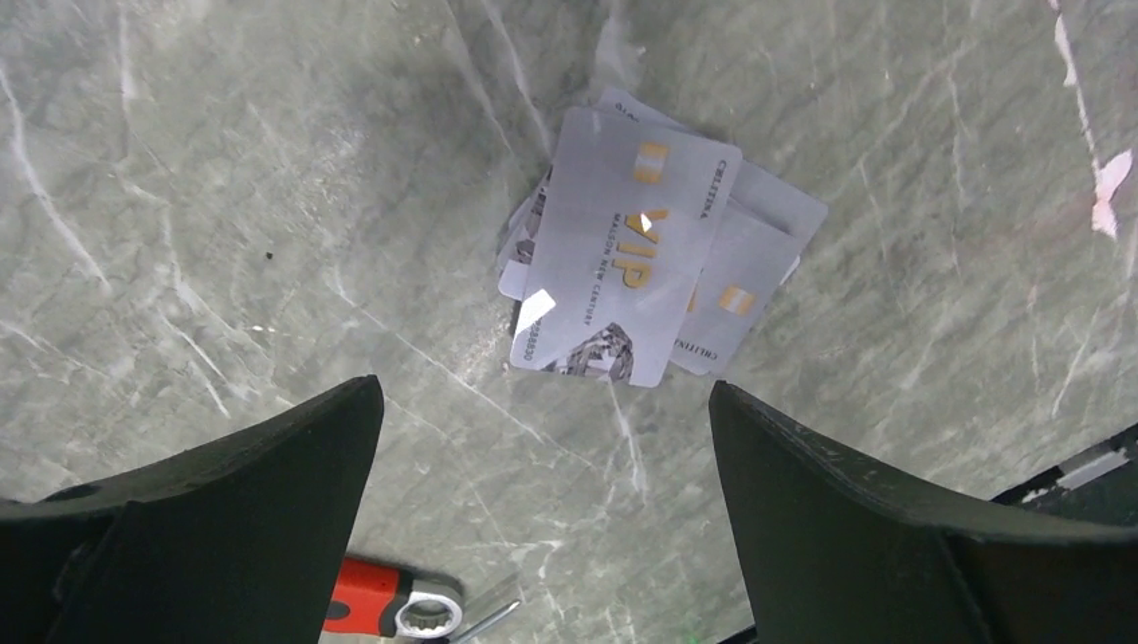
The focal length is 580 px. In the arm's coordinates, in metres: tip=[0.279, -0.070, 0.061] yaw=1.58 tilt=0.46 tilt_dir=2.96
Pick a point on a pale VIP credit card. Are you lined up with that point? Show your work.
Pale VIP credit card: pixel (642, 181)
Where the gripper would land: (536, 320)
Error right in the image ≈ 0.031 m
Error up in the image ≈ 0.045 m
Image right, in the arm's axes = (cos(yaw), sin(yaw)) = (cos(1.58), sin(1.58)) = (-0.009, 1.000)
Image up, in the arm's axes = (-sin(yaw), cos(yaw)) = (-1.000, -0.009)
Move = error right × image right + error up × image up = 0.031 × (-0.009, 1.000) + 0.045 × (-1.000, -0.009) = (-0.045, 0.031) m
New position = tip + move = (0.279, -0.070) + (-0.045, 0.031) = (0.234, -0.039) m
Length of the move = √((-0.045)² + 0.031²) = 0.055 m
Lined up (within 0.02 m)? 0.055 ≥ 0.02, so no
